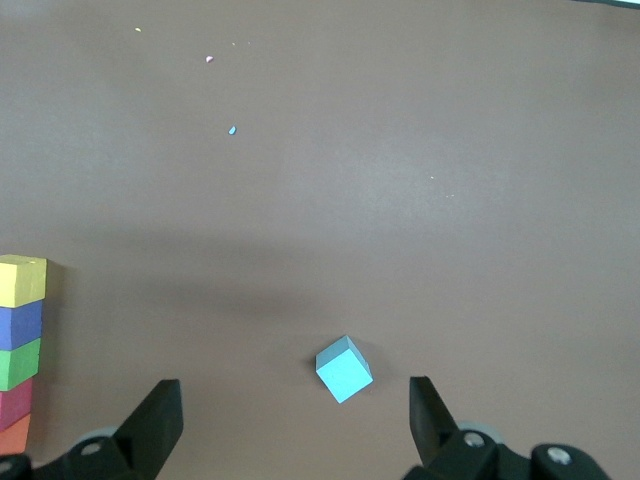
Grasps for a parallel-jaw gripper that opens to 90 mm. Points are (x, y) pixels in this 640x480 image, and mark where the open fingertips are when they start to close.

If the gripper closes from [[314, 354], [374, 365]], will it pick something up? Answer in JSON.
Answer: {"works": true}

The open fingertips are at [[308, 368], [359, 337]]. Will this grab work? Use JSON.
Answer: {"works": true}

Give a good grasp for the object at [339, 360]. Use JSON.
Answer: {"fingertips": [[314, 376], [366, 348]]}

